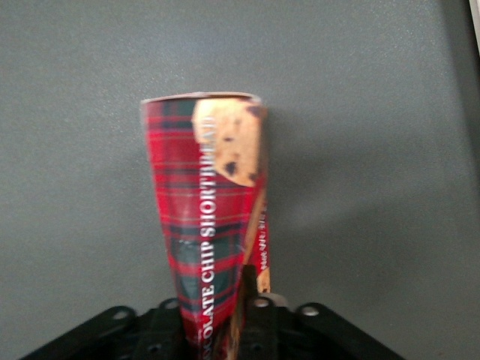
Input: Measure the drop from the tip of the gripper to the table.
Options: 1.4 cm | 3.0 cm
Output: 3.0 cm
